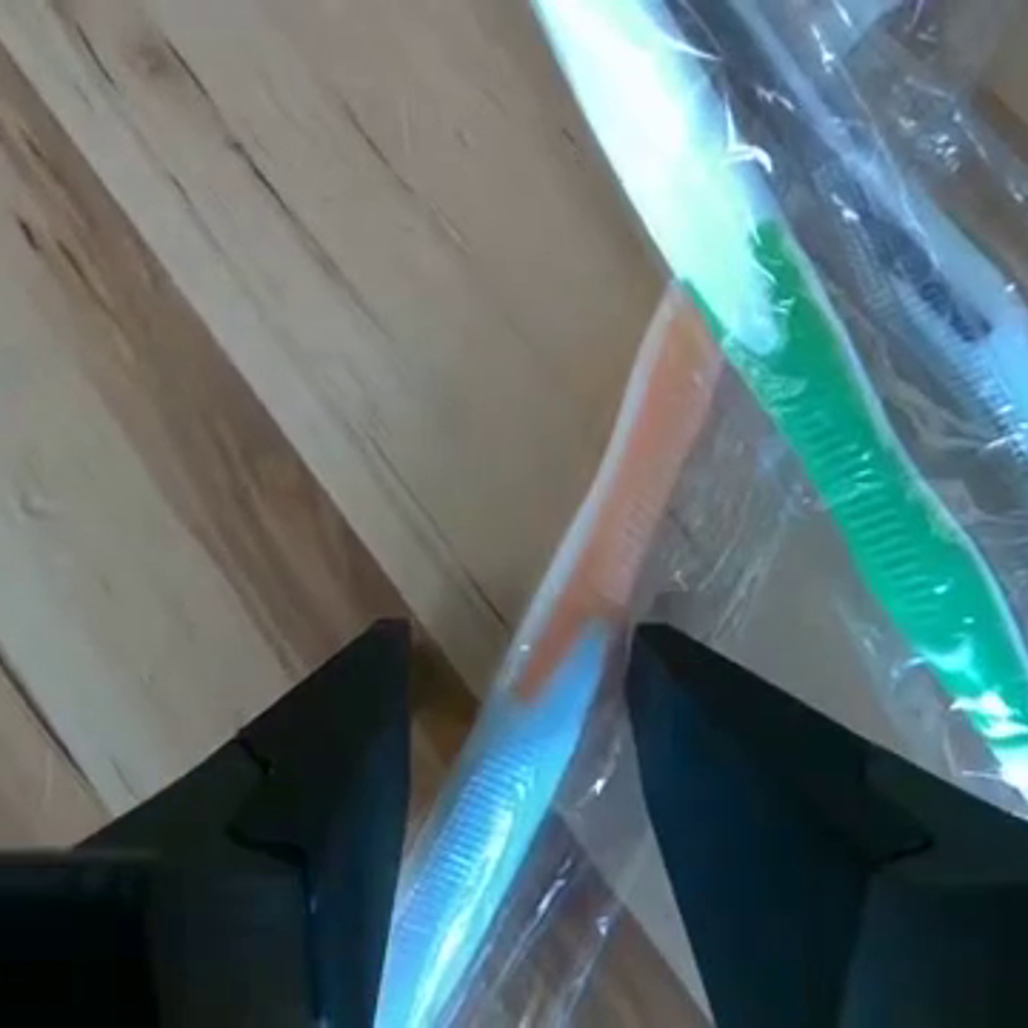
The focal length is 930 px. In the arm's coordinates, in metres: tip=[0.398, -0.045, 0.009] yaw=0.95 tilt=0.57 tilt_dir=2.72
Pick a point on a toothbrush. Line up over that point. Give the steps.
Toothbrush: pixel (489, 812)
Where the gripper would land: (528, 684)
Gap right in the image ≈ -0.005 m
Gap up in the image ≈ -0.014 m
Image right, in the arm's axes = (cos(yaw), sin(yaw)) = (cos(0.95), sin(0.95)) = (0.582, 0.813)
Image up, in the arm's axes = (-sin(yaw), cos(yaw)) = (-0.813, 0.582)
Move = gap right × image right + gap up × image up = -0.005 × (0.582, 0.813) + (-0.014) × (-0.813, 0.582) = (0.008, -0.012) m
Goal = tip + move = (0.398, -0.045) + (0.008, -0.012) = (0.406, -0.057) m
Length of the move = √(0.008² + (-0.012)²) = 0.014 m
Lined up already (within 0.02 m)? 0.014 < 0.02, so yes
